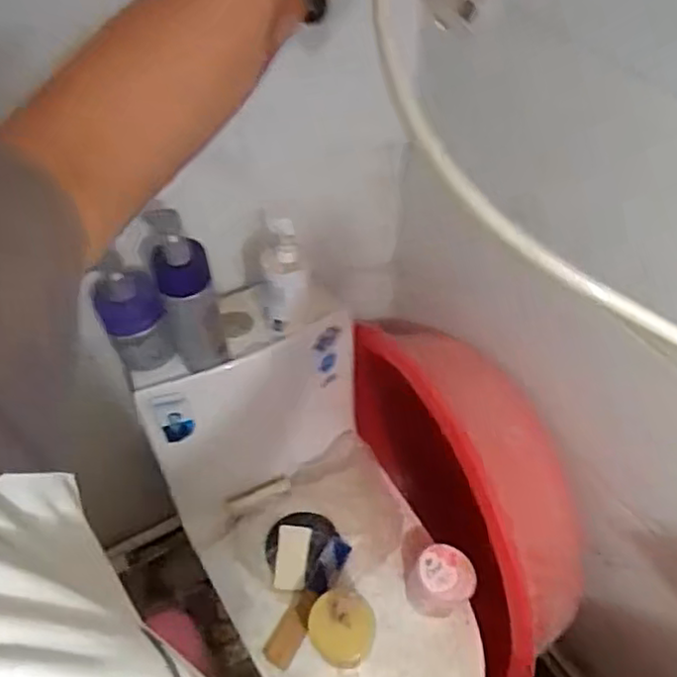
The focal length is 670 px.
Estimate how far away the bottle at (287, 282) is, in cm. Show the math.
Edge pixels: (270, 218), (284, 332)
True size ~ 16.8 cm
Apparent size = sqrt((284 - 270)**2 + (332 - 218)**2) = 115 px
Depth = focal length * true size / apparent size = 670 * 16.8 / 115 = 97.9 cm
